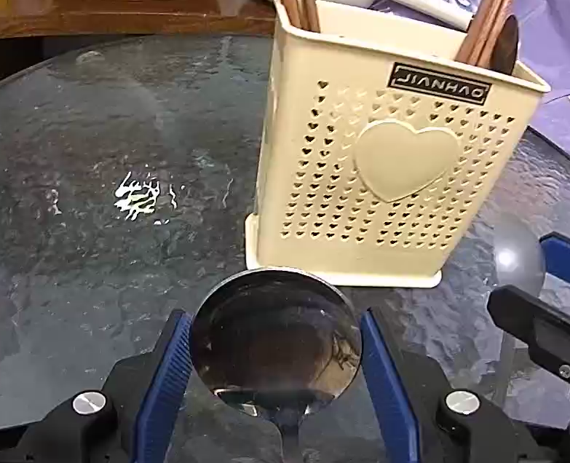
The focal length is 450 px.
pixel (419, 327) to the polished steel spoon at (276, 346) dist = 17.9 centimetres
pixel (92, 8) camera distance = 62.3 centimetres
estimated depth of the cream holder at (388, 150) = 21.2 centimetres
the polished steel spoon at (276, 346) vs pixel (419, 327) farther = Pixel (419, 327)
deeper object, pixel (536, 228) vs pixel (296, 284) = Pixel (536, 228)
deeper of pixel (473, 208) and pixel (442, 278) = Pixel (442, 278)
